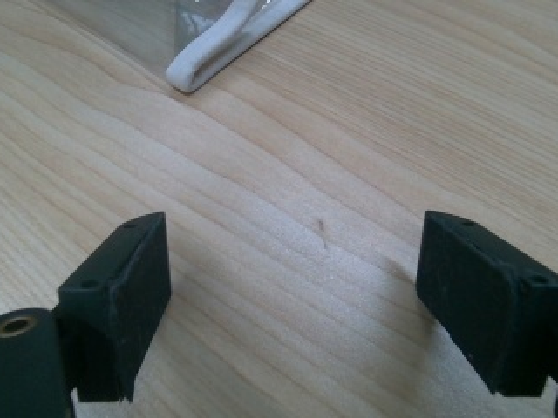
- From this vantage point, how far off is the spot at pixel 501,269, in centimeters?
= 6.6
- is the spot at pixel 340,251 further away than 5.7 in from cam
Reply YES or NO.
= NO
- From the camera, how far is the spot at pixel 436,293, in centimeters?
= 8.4
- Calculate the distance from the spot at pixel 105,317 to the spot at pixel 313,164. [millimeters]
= 84
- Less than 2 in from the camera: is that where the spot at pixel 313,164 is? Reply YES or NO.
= NO
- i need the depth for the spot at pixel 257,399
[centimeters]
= 9.0
